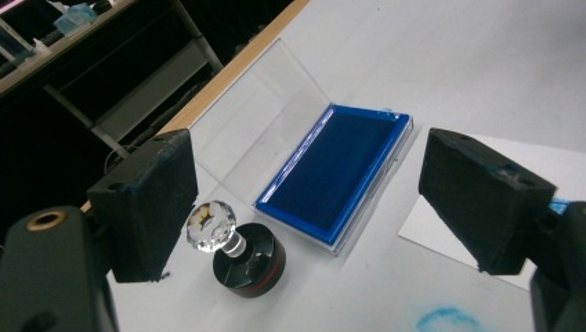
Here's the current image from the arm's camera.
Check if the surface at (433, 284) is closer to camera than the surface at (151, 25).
yep
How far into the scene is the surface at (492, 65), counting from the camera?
0.277 m
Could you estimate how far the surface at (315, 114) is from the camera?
0.334 m
